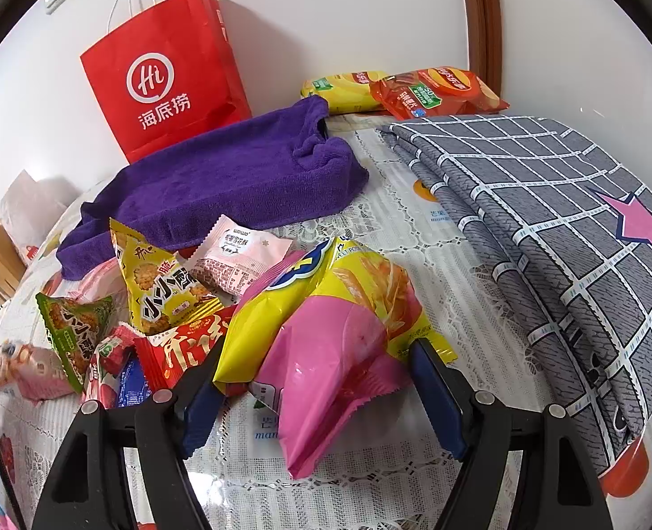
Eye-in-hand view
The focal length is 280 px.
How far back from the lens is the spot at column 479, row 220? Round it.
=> That's 16 centimetres.
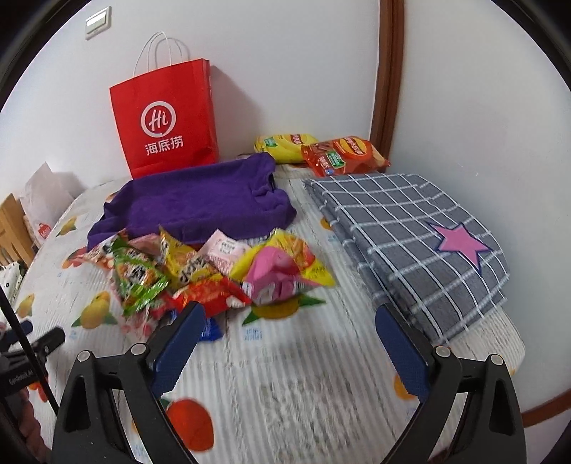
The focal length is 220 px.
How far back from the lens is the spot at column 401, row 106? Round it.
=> That's 48 centimetres.
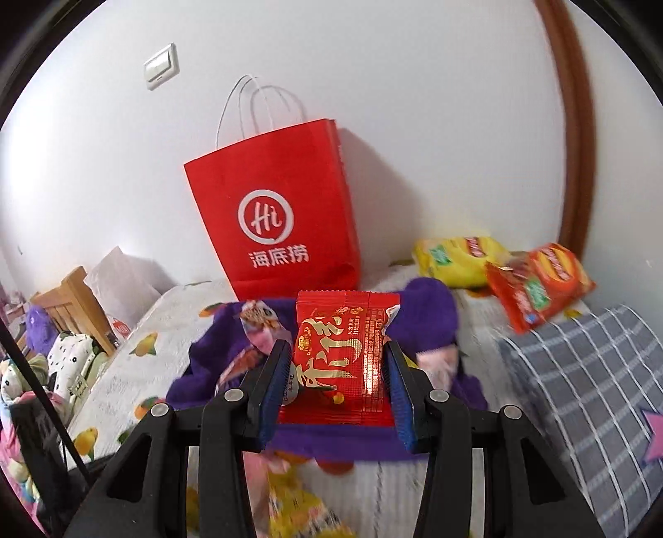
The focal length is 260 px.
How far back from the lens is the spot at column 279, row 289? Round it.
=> That's 41 centimetres.
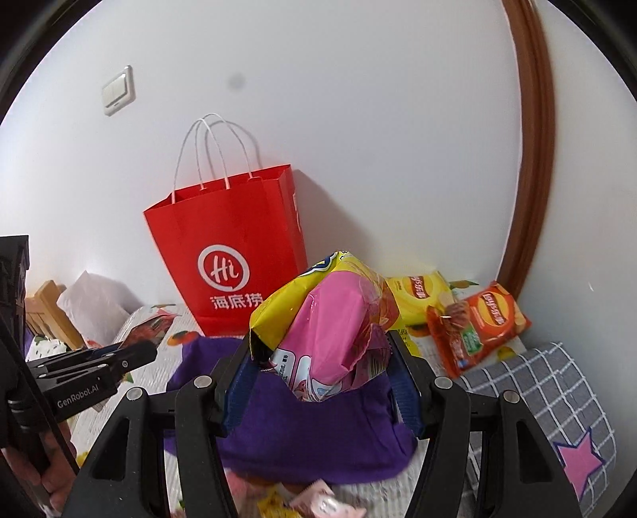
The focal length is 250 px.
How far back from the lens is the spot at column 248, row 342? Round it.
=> That's 10 centimetres.
